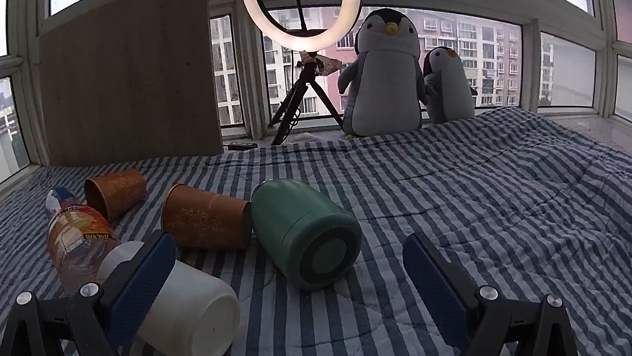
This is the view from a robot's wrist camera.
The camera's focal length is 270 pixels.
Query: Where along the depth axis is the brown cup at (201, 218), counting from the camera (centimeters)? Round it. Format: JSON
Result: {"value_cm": 25}
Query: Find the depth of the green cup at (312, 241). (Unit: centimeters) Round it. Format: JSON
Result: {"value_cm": 19}
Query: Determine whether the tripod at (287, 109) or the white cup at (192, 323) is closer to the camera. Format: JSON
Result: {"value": "white cup"}
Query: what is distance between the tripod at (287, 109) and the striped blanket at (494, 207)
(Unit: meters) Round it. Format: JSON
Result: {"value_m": 0.41}
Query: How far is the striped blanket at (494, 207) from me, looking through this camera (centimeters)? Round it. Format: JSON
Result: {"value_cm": 27}
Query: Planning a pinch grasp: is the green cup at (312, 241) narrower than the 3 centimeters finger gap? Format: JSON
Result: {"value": false}
